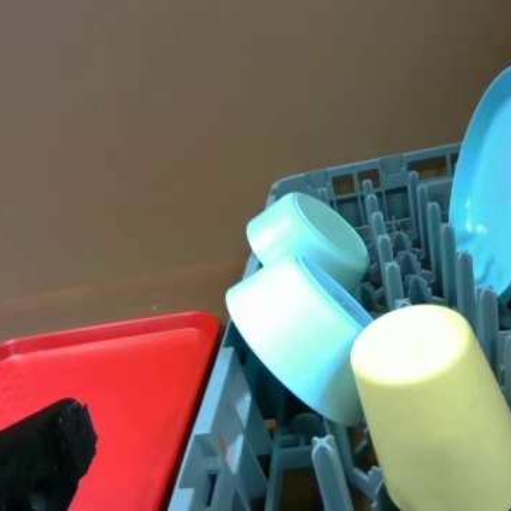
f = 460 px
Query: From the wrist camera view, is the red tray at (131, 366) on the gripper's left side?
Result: yes
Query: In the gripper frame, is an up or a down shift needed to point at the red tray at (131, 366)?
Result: Move down.
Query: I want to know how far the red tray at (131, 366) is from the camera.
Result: I'd estimate 454 mm.
